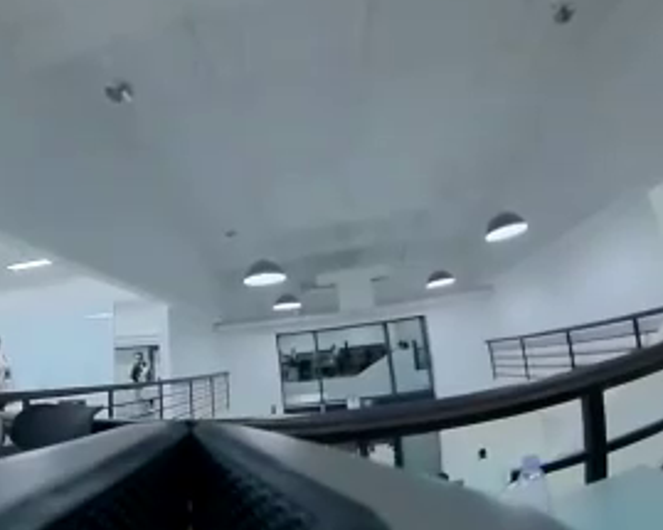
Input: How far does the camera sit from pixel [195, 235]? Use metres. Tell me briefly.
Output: Around 5.65 meters.
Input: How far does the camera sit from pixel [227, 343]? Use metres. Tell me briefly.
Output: Around 7.11 meters.
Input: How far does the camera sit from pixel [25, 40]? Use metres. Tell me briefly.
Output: Around 1.85 meters.
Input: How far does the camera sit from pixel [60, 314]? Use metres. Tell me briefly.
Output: Around 4.54 meters.
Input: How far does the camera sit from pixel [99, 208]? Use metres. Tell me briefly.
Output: Around 3.15 meters.
